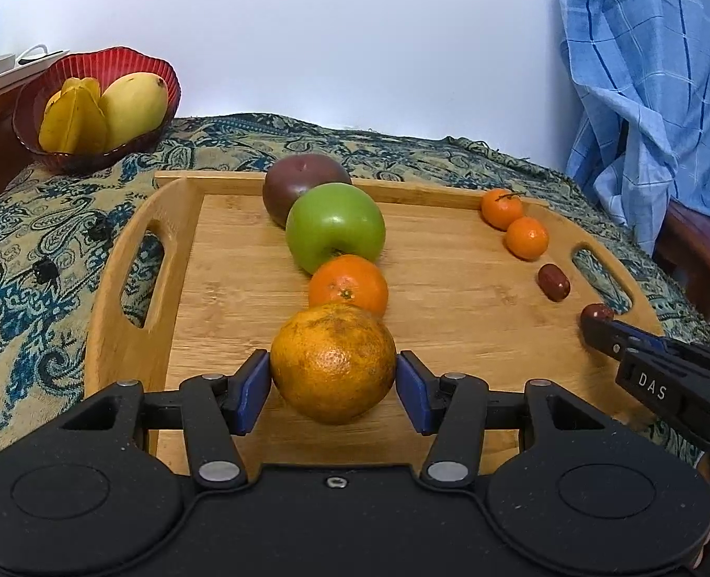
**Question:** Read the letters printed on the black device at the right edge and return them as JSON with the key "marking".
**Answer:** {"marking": "DAS"}

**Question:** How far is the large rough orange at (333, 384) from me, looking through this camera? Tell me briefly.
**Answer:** About 13.4 cm from the camera.

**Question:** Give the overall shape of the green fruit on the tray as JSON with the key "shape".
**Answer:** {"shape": "round"}

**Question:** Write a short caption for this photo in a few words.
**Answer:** Gripper holding an orange over a fruit tray

